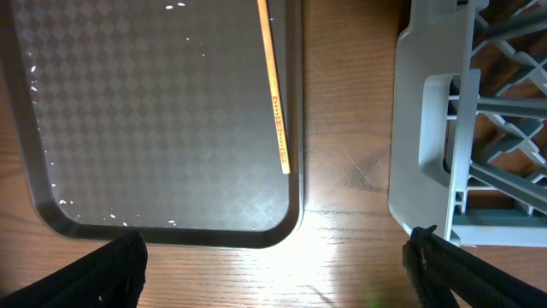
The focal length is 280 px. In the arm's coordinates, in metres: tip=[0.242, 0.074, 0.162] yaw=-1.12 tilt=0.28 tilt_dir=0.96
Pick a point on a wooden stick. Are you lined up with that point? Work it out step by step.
Wooden stick: at (275, 94)
Where the gripper would land: (297, 156)
Error right in the picture ~ -0.021 m
Error up in the picture ~ 0.058 m
Picture right, in the arm's axes = (cos(yaw), sin(yaw)) = (cos(-1.12), sin(-1.12)) = (0.436, -0.900)
Picture up, in the arm's axes = (-sin(yaw), cos(yaw)) = (0.900, 0.436)
Move = error right * picture right + error up * picture up = -0.021 * (0.436, -0.900) + 0.058 * (0.900, 0.436) = (0.043, 0.044) m
Goal = tip + move = (0.242, 0.074) + (0.043, 0.044) = (0.285, 0.118) m
Distance to move = sqrt(0.043**2 + 0.044**2) = 0.062 m
Lined up (within 0.02 m)? 0.062 >= 0.02, so no
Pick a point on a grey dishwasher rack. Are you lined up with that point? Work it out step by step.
Grey dishwasher rack: at (427, 128)
Where the gripper would land: (297, 156)
Error right in the picture ~ 0.089 m
Error up in the picture ~ 0.035 m
Picture right, in the arm's axes = (cos(yaw), sin(yaw)) = (cos(-1.12), sin(-1.12)) = (0.436, -0.900)
Picture up, in the arm's axes = (-sin(yaw), cos(yaw)) = (0.900, 0.436)
Move = error right * picture right + error up * picture up = 0.089 * (0.436, -0.900) + 0.035 * (0.900, 0.436) = (0.070, -0.065) m
Goal = tip + move = (0.242, 0.074) + (0.070, -0.065) = (0.312, 0.009) m
Distance to move = sqrt(0.070**2 + (-0.065)**2) = 0.096 m
Lined up (within 0.02 m)? 0.096 >= 0.02, so no
